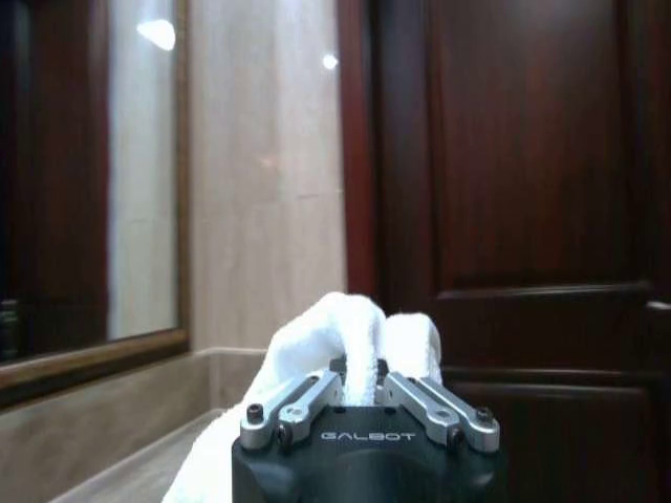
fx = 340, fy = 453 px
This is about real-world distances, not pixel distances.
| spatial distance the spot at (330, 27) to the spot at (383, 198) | 346 millimetres |
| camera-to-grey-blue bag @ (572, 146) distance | grey-blue bag not visible |
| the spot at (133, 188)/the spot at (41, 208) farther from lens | the spot at (41, 208) |
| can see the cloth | yes |
